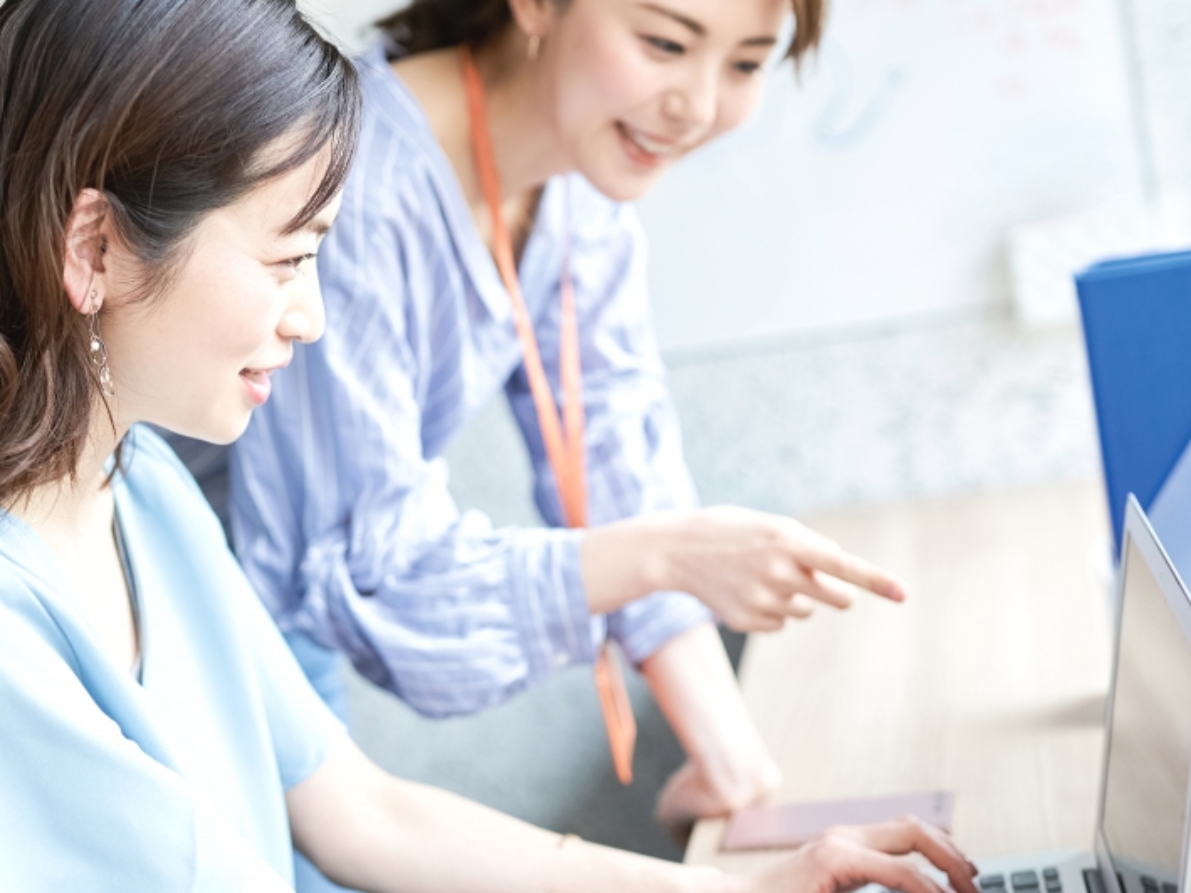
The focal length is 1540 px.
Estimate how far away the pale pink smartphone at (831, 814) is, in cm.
107.0
